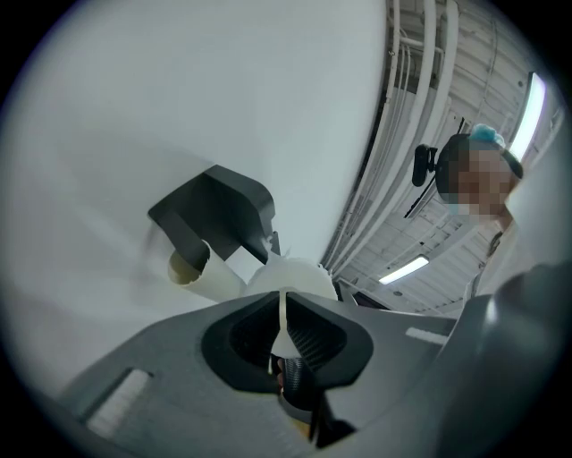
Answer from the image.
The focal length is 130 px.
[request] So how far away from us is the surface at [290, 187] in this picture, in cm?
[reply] ~35.1 cm.
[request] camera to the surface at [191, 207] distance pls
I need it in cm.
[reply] ~14.2 cm.
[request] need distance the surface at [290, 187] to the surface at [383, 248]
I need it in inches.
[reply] ~113.3 in.
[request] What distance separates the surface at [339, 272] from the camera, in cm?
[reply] ~345.9 cm.
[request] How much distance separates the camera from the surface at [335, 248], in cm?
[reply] ~268.4 cm.
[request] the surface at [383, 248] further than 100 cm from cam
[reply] Yes.
